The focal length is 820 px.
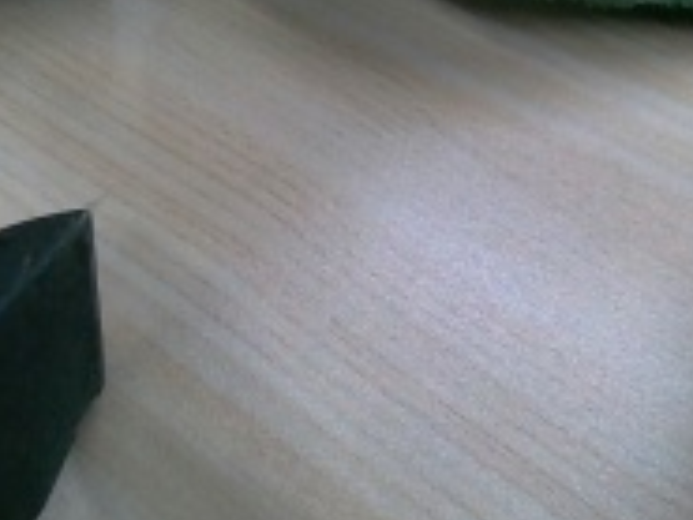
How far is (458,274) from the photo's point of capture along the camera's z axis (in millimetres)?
109

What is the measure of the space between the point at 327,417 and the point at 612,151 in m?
0.055

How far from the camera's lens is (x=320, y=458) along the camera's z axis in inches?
3.93

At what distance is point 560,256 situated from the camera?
0.358 ft

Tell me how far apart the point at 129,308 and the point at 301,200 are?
2.7 cm

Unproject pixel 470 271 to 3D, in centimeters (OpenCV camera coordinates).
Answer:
(1.7, 0.1, 10.9)

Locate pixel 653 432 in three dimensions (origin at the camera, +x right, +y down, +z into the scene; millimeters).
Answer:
(37, 21, 100)

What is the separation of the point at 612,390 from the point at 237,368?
0.153 ft

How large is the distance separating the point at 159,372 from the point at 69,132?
40mm

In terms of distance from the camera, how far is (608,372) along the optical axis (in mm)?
103

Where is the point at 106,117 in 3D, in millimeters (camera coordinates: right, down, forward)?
(-35, -21, 120)

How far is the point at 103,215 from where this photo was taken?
0.114 metres

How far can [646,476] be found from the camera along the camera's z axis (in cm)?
9.8

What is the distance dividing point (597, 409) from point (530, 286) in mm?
18

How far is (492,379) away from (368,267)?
0.022 meters

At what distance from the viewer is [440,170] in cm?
11.5

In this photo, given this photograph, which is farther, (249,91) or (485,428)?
(249,91)

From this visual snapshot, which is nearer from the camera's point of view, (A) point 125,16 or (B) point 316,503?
(B) point 316,503

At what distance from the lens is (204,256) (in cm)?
11.1

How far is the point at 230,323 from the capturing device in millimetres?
107

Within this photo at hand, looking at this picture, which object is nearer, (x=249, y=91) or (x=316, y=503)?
(x=316, y=503)
